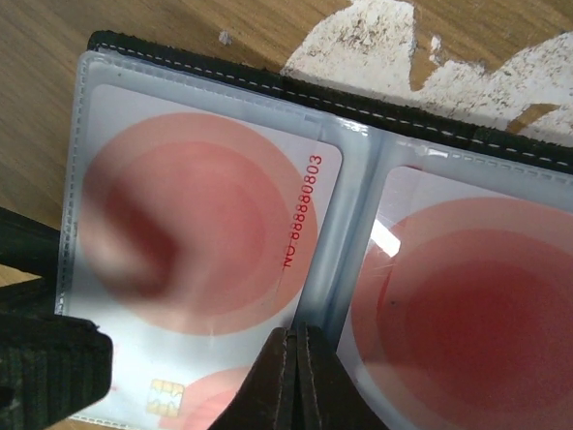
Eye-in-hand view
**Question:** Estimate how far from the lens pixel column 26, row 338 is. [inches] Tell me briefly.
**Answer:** The depth of pixel column 26, row 338 is 2.5 inches.

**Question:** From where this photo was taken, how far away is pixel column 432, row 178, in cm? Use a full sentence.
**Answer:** From the lens, pixel column 432, row 178 is about 7.1 centimeters away.

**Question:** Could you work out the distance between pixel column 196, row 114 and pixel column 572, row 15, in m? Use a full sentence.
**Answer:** The direct distance between pixel column 196, row 114 and pixel column 572, row 15 works out to 0.075 meters.

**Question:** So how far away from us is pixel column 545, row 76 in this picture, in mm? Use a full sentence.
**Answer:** The camera is separated from pixel column 545, row 76 by 72 millimeters.

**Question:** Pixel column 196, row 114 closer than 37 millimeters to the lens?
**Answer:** no

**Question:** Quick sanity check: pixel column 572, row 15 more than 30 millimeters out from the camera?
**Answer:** yes

